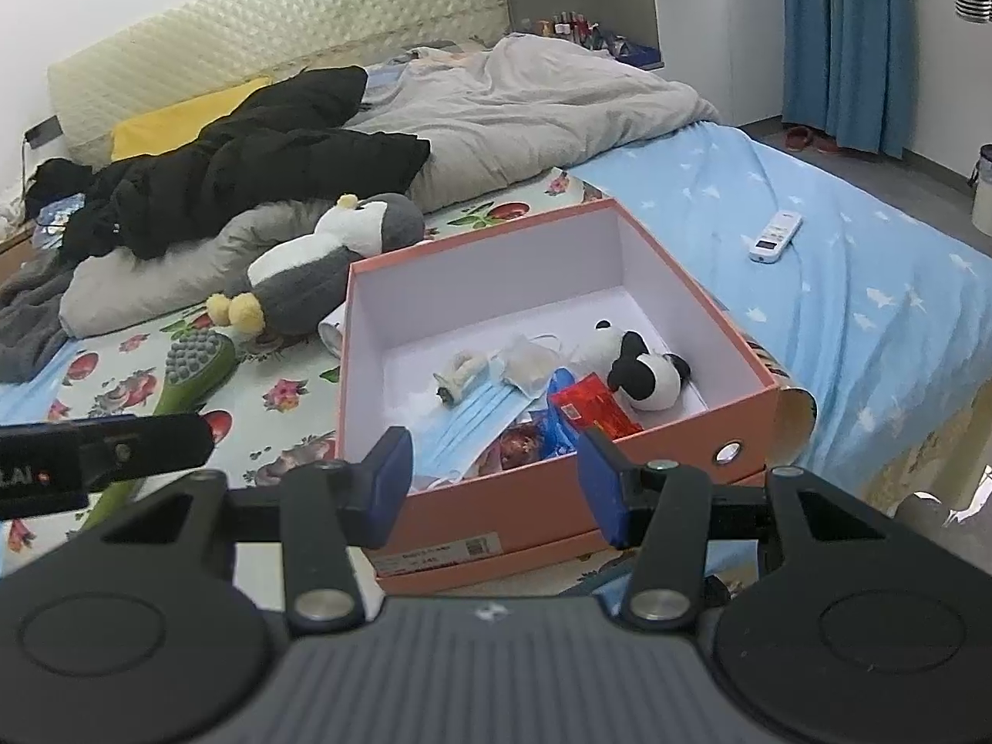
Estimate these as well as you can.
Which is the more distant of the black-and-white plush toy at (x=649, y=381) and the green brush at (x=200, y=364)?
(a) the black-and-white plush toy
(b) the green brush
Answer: b
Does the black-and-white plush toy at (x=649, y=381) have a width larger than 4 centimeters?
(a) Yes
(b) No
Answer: a
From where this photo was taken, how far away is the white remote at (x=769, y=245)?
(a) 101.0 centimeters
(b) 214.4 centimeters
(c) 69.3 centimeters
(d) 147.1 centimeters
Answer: c
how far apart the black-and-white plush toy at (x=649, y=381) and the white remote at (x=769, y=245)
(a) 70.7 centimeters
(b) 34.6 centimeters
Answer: b
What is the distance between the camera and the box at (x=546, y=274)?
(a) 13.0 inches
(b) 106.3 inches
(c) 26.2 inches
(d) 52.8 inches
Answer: c
